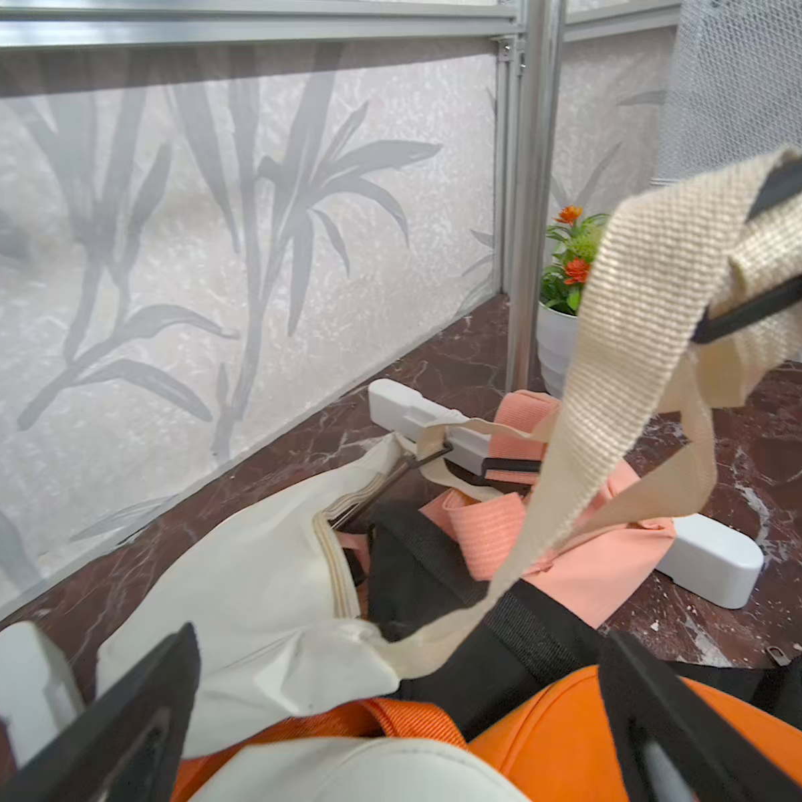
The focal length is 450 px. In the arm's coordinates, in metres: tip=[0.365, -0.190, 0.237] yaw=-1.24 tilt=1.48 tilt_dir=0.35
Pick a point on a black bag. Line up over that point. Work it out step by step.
Black bag: pixel (426, 576)
Going straight down, the gripper lands: below the image
Gap right in the image ≈ 0.000 m
Gap up in the image ≈ 0.125 m
Image right, in the arm's axes = (cos(yaw), sin(yaw)) = (cos(-1.24), sin(-1.24)) = (0.325, -0.946)
Image up, in the arm's axes = (-sin(yaw), cos(yaw)) = (0.946, 0.325)
Move = gap right × image right + gap up × image up = 0.000 × (0.325, -0.946) + 0.125 × (0.946, 0.325) = (0.118, 0.041) m
Goal = tip + move = (0.365, -0.190) + (0.118, 0.041) = (0.483, -0.149) m
Length of the move = √(0.118² + 0.041²) = 0.125 m
Lined up already (within 0.02 m)? 0.125 ≥ 0.02, so no
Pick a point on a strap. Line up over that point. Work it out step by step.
Strap: pixel (649, 293)
Going straight down, the gripper lands: below the image
Gap right in the image ≈ 0.059 m
Gap up in the image ≈ 0.037 m
Image right, in the arm's axes = (cos(yaw), sin(yaw)) = (cos(-1.24), sin(-1.24)) = (0.325, -0.946)
Image up, in the arm's axes = (-sin(yaw), cos(yaw)) = (0.946, 0.325)
Move = gap right × image right + gap up × image up = 0.059 × (0.325, -0.946) + 0.037 × (0.946, 0.325) = (0.054, -0.044) m
Goal = tip + move = (0.365, -0.190) + (0.054, -0.044) = (0.419, -0.234) m
Length of the move = √(0.054² + (-0.044)²) = 0.070 m
Lined up already (within 0.02 m)? 0.070 ≥ 0.02, so no
